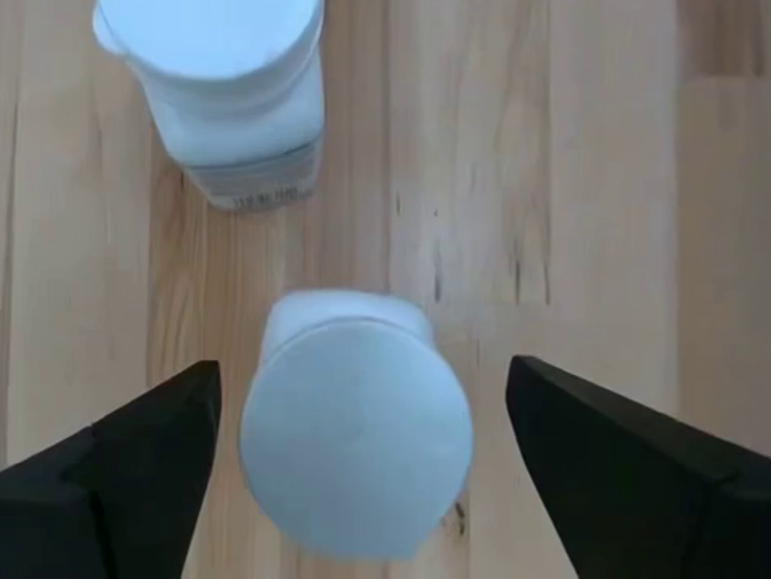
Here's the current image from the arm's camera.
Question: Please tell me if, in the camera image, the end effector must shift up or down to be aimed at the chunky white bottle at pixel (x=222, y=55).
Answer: up

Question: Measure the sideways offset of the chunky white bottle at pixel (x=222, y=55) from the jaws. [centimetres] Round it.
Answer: 3 to the left

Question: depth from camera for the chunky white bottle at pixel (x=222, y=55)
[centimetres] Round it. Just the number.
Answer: 9

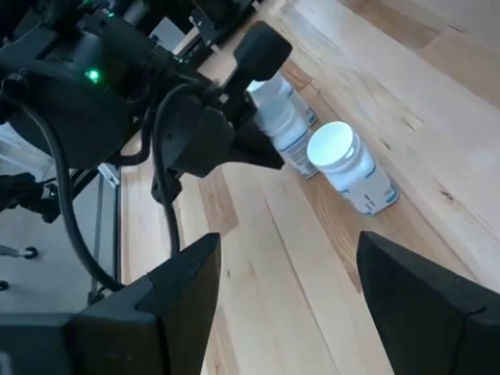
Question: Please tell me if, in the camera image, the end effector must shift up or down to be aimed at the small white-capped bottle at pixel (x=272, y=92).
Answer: up

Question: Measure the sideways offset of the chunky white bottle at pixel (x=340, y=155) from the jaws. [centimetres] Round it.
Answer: 5 to the right

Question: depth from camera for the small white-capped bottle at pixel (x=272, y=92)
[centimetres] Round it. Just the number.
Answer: 32

